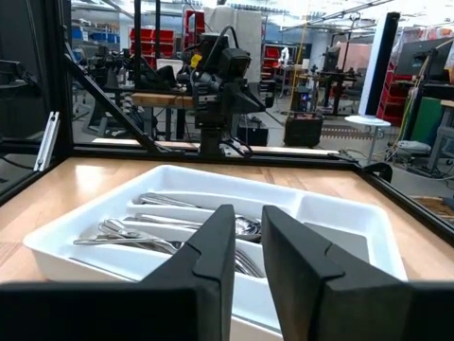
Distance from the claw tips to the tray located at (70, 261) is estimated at 0.252m.
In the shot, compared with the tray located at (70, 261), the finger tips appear higher.
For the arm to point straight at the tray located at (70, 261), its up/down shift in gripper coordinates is 0.131m down.
